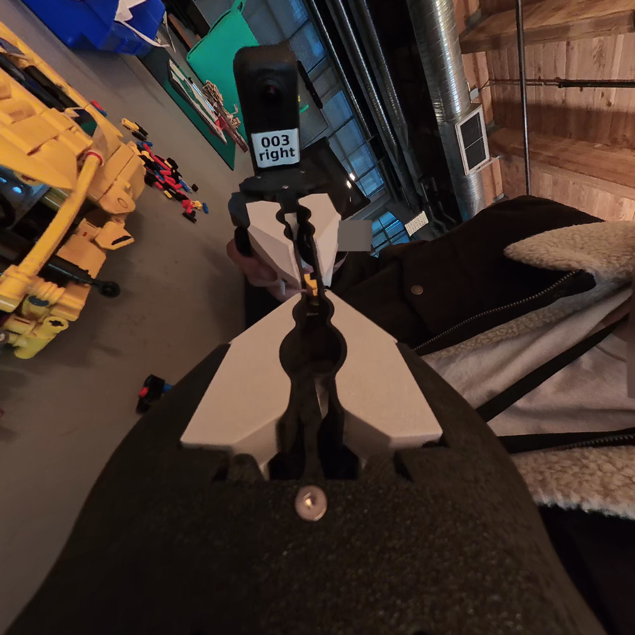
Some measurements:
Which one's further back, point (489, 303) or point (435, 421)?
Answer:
point (489, 303)
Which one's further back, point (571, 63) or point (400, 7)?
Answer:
point (400, 7)
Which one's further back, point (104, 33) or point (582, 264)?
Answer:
point (104, 33)
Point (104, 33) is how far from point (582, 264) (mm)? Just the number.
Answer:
540
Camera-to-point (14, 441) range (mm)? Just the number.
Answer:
101
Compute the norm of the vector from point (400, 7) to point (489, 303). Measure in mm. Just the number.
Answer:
5599
